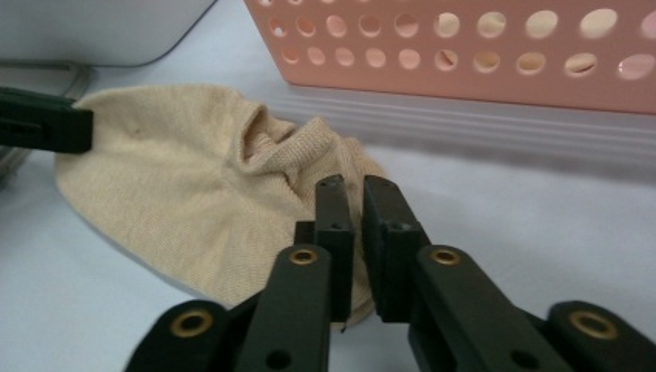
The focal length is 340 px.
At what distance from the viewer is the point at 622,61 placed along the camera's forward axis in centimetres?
10.8

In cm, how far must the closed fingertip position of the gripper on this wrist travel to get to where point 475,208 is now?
4.5

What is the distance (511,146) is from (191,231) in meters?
0.129

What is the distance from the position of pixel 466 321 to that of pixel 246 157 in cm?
10.8

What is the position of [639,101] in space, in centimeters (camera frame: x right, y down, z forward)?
(11.0, -3.0, 11.7)

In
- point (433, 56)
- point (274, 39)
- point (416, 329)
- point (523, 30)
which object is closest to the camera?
point (416, 329)

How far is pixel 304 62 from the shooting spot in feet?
0.544

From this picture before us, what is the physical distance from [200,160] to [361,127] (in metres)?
0.078

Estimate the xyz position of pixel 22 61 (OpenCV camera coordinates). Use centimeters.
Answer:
(-26.7, -10.9, 29.3)

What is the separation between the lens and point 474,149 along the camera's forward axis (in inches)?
5.27

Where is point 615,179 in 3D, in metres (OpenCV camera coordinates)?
(0.098, -0.002, 0.113)

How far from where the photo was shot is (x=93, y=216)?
15.6 cm

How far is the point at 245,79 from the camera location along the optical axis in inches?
8.01

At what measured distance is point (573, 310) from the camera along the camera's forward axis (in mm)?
58

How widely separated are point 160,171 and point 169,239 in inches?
1.74

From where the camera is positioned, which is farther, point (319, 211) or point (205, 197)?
point (205, 197)

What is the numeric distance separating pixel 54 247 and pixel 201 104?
0.334 feet

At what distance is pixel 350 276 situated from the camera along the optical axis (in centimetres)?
7.8

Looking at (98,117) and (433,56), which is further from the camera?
(98,117)

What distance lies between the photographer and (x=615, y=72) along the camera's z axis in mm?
112

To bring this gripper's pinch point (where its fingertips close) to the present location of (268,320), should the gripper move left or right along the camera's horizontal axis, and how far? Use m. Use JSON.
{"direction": "left", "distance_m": 0.018}

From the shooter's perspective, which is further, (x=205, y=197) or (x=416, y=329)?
(x=205, y=197)

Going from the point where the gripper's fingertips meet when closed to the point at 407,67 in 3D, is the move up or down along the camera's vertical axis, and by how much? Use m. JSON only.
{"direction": "up", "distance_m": 0.057}

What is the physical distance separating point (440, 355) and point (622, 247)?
0.082 meters

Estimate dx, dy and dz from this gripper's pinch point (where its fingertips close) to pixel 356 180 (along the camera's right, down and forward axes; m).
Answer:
(0.002, -0.008, 0.009)

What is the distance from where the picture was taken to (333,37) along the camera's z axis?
146mm

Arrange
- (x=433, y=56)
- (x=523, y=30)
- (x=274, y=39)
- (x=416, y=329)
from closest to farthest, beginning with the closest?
(x=416, y=329) → (x=523, y=30) → (x=433, y=56) → (x=274, y=39)
